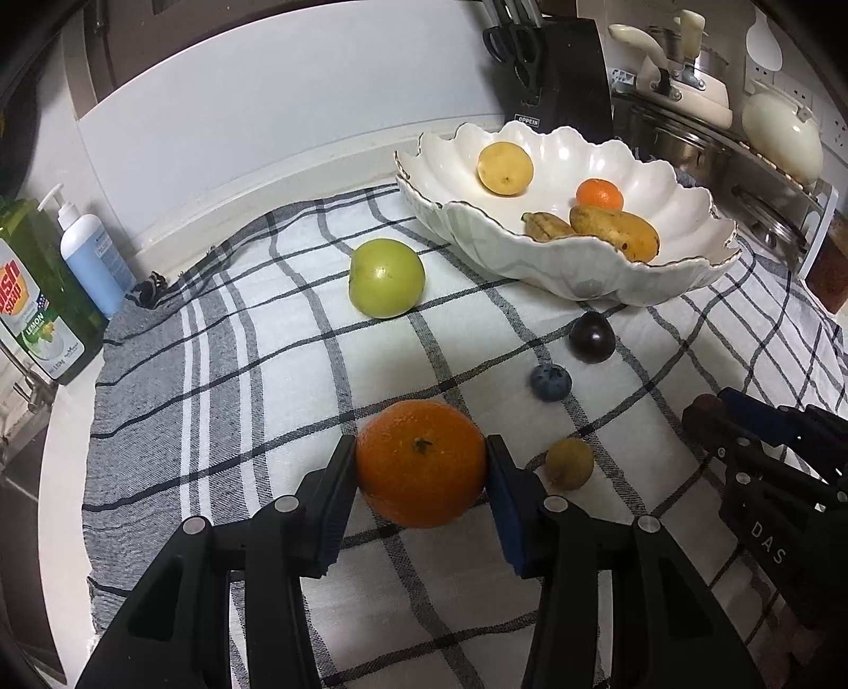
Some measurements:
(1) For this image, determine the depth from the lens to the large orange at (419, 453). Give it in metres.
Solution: 0.096m.
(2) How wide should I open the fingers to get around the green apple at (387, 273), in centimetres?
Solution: 4.5cm.
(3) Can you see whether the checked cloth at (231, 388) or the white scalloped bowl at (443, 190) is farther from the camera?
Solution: The white scalloped bowl.
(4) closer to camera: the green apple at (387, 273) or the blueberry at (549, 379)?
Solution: The blueberry.
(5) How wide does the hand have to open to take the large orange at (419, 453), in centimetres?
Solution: 4.2cm.
